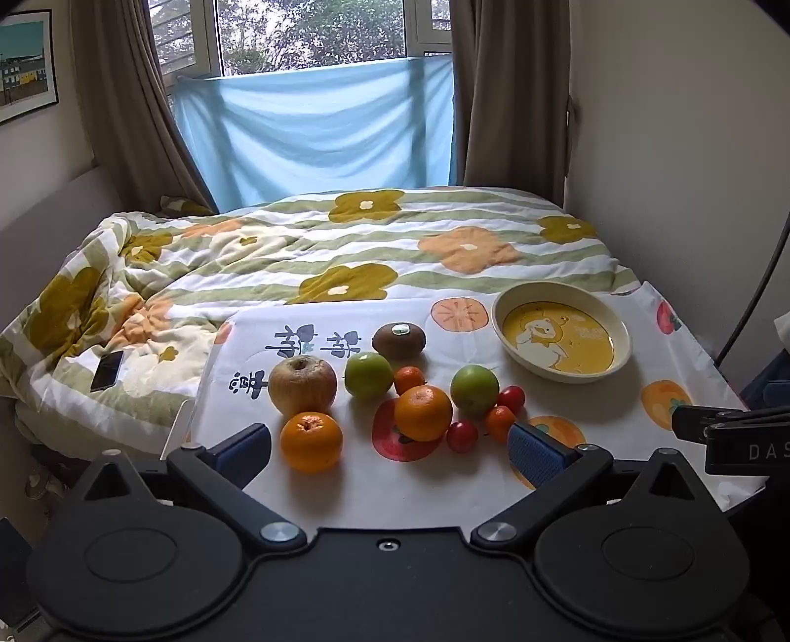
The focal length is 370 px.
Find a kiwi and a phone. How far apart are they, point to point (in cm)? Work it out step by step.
Kiwi: pixel (401, 340), depth ≈ 43.7 cm
Phone: pixel (105, 378), depth ≈ 69.4 cm
Difference across the image ≈ 70.5 cm
Depth difference = 69.4 - 43.7 = 25.7 cm
Distance = √(difference across the image² + depth difference²) = √(70.5² + 25.7²) = 75.0 cm
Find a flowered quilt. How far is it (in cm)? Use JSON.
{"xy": [152, 288], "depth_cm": 98.1}
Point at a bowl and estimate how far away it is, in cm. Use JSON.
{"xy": [558, 331], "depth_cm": 47.2}
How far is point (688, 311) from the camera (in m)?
0.83
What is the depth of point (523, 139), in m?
1.39
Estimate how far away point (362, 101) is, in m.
1.40
